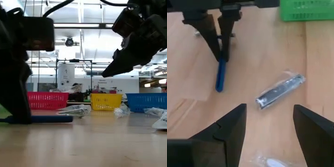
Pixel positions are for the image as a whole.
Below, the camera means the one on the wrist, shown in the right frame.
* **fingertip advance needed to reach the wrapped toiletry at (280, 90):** 3.7 inches
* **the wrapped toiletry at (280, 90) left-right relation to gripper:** right
